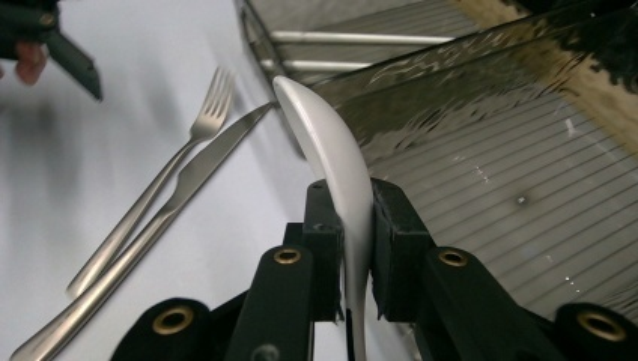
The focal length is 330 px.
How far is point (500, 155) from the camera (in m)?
0.255
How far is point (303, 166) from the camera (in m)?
0.250
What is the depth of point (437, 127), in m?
0.256
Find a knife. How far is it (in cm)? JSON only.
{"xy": [42, 346], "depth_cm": 18.2}
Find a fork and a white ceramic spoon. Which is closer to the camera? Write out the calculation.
Fork: pixel (211, 116), depth ≈ 27.4 cm
White ceramic spoon: pixel (324, 137), depth ≈ 9.1 cm
Depths: 9.1 < 27.4
Closer: white ceramic spoon
